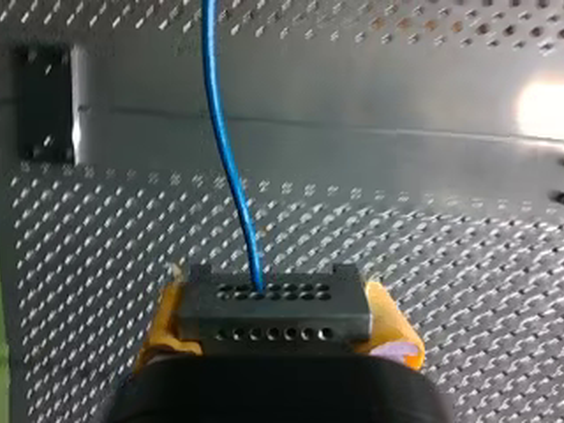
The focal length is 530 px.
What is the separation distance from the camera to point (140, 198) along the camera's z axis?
0.477 m

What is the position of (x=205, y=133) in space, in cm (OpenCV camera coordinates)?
(-6.6, -6.8, 45.7)

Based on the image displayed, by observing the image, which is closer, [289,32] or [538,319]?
[289,32]

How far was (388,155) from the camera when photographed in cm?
44.8

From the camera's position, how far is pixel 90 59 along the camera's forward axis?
0.449 meters

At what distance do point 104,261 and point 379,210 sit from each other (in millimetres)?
259

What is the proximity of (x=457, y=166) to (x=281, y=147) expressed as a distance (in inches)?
5.77

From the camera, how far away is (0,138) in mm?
474

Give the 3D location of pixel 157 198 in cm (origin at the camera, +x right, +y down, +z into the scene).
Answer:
(-11.2, -1.2, 47.6)

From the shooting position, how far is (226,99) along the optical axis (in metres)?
0.448

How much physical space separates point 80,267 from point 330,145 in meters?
0.262

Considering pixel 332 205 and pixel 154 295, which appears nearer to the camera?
pixel 332 205

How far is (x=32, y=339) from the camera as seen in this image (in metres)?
0.526

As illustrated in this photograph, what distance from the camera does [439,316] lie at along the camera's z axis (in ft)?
1.575

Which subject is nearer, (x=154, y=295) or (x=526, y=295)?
(x=526, y=295)

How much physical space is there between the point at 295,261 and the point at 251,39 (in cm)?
19.4

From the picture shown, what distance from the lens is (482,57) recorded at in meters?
0.422
